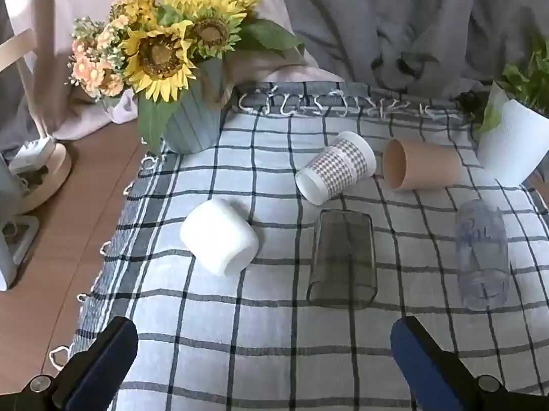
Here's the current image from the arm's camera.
From the image, the width of the houndstooth paper cup @ (347, 161) is estimated at 2.2 inches.
The distance separating the white cup @ (223, 242) and the tan cup @ (411, 163) is roughly 10.0 inches.
Straight-line distance, the checked cloth @ (255, 396) to the houndstooth paper cup @ (347, 161): 11.4 inches.
